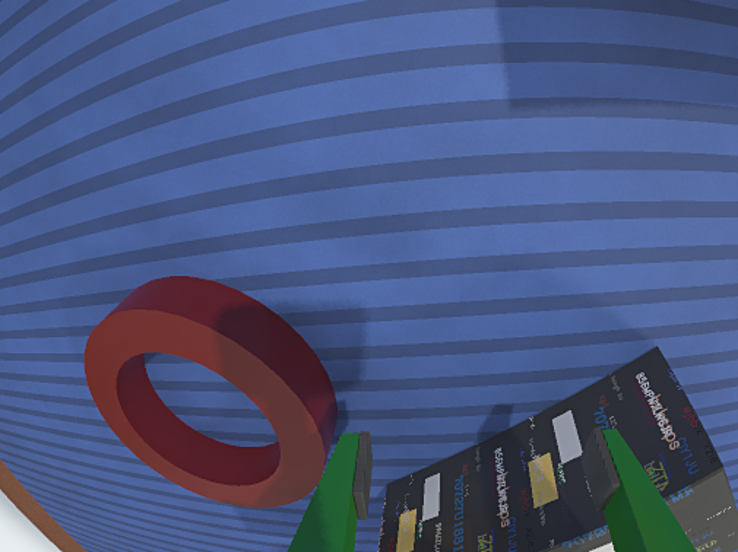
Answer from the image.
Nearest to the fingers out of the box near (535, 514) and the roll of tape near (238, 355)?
Should be the box.

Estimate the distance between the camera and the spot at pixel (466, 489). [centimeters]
Its depth is about 16.1 cm.

